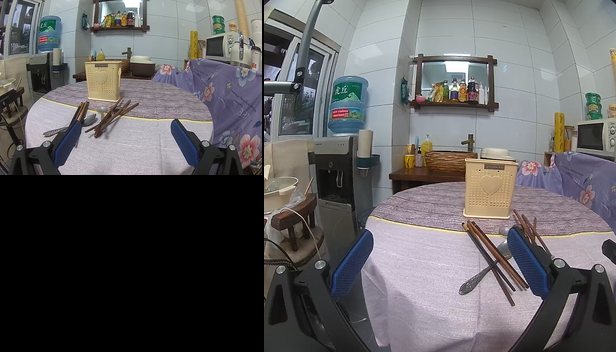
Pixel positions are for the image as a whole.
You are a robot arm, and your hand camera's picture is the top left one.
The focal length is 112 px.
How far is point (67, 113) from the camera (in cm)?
33.4
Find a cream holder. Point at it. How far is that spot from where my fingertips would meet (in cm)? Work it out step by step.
Where the fingertips would meet: pixel (126, 119), depth ≈ 12.9 cm
Cream holder: pixel (103, 80), depth ≈ 41.9 cm
Forward = object depth − fingertip depth = 41.9 − 12.9 = 29.0 cm
Right of the fingertips ≈ -8.8 cm
Down from the fingertips ≈ -6.7 cm
Straight-line distance = √(forward² + right² + down²) = √(29.0² + (-8.8)² + (-6.7)²) = 31.0 cm
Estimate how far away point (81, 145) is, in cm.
20.4
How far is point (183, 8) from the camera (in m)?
1.104
